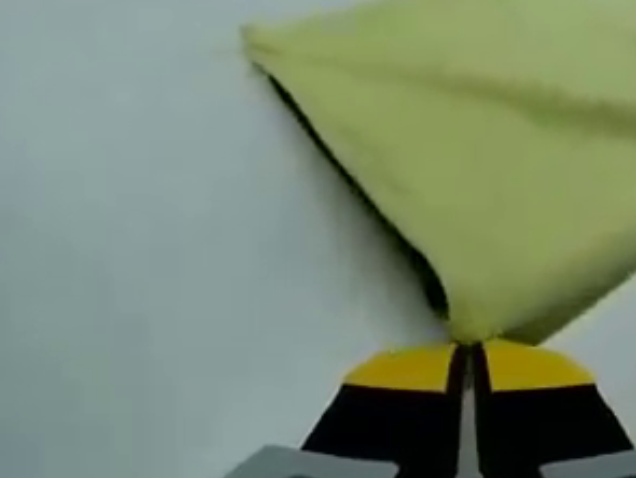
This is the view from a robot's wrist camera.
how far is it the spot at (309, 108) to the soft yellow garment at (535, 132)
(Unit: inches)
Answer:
Around 3.9 in.
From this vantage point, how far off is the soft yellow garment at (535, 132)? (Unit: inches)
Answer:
Around 6.7 in.
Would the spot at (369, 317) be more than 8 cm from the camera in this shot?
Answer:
Yep.
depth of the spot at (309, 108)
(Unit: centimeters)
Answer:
Around 19.5 cm.
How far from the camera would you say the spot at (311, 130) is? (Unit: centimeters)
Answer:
Around 20.1 cm.
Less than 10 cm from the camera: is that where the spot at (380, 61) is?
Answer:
Nope.
